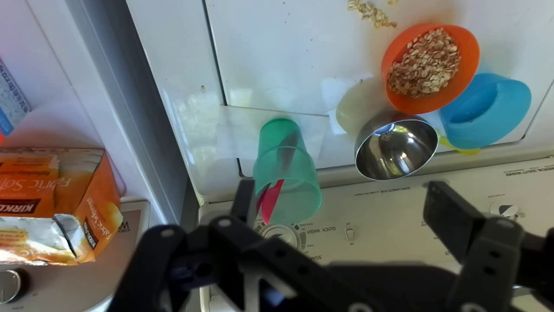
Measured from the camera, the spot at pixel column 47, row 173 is 42.5cm away.
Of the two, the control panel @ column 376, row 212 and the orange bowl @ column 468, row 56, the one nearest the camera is the orange bowl.
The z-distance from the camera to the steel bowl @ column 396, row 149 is 48.9cm.
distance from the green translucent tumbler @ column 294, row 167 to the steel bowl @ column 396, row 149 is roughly 19.5cm
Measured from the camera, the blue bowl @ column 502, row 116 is 48.3cm away.
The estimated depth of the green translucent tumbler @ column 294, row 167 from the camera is 38.2cm.
